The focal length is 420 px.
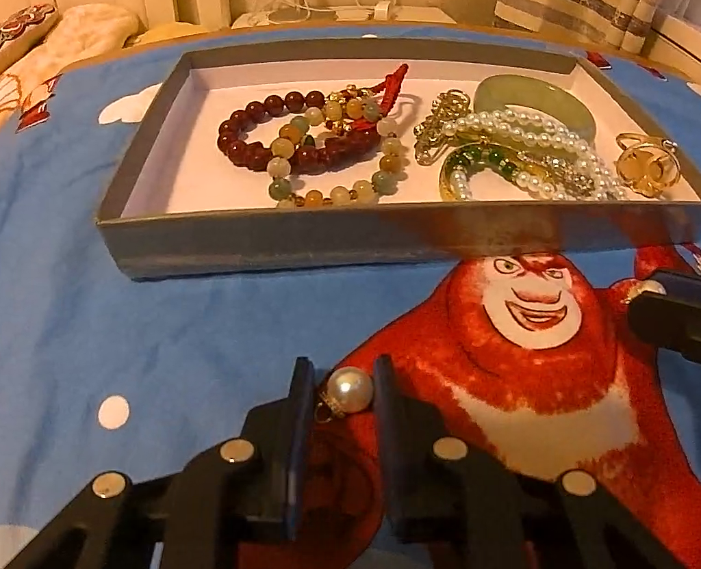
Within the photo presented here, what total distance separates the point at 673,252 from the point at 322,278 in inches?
7.14

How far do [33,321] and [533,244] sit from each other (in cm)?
21.1

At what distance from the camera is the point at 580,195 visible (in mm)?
178

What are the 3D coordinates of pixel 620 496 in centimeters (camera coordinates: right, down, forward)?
(8.7, 6.9, 10.3)

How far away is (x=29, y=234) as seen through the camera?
0.169 m

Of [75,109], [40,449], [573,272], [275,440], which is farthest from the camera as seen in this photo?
[75,109]

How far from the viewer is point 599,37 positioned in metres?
0.585

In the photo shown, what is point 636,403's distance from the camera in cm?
12.5

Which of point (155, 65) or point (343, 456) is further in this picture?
point (155, 65)

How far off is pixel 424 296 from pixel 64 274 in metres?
0.153

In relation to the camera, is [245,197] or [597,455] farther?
[245,197]

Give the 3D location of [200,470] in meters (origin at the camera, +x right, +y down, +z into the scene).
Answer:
(-0.029, 0.036, 0.072)

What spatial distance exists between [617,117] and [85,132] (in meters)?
0.359

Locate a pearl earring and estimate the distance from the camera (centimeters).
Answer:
(350,390), 12.0 centimeters

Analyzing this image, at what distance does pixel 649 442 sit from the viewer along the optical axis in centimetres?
11.5

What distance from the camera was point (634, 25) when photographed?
43.8 centimetres

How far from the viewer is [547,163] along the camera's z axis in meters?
0.189

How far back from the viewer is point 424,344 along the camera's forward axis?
0.142 metres
